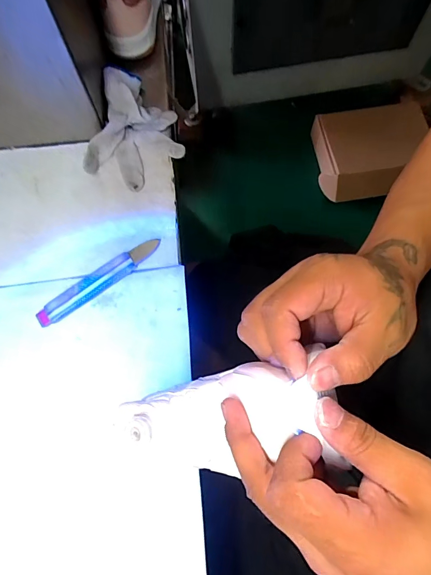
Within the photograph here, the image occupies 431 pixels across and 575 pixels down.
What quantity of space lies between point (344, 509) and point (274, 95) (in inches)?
53.31

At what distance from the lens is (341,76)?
4.081 feet

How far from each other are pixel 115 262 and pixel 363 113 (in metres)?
1.192

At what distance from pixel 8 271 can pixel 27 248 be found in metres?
0.037

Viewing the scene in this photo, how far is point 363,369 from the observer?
212mm

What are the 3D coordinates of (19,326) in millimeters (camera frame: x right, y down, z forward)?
(-233, 46, 435)

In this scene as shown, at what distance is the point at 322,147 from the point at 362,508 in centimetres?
121.3

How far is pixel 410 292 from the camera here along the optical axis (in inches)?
9.94

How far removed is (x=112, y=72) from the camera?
1.652ft

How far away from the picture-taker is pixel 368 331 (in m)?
0.224

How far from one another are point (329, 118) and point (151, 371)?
1088 mm

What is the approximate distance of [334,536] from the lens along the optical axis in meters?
0.174

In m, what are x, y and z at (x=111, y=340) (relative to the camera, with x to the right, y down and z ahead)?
(-0.123, 0.062, 0.432)

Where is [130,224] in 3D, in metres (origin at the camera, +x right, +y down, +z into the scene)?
(-0.108, -0.080, 0.465)

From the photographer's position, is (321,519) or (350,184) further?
(350,184)

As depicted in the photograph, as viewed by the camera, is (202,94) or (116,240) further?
(202,94)

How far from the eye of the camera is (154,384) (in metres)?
0.414

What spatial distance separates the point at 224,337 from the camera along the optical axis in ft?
2.198

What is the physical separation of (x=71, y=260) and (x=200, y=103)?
982 mm

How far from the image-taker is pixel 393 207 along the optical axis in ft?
1.033

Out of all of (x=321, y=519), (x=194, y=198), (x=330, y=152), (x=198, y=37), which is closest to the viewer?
(x=321, y=519)

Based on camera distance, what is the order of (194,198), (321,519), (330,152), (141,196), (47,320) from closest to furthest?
1. (321,519)
2. (47,320)
3. (141,196)
4. (330,152)
5. (194,198)

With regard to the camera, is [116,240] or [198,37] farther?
[198,37]
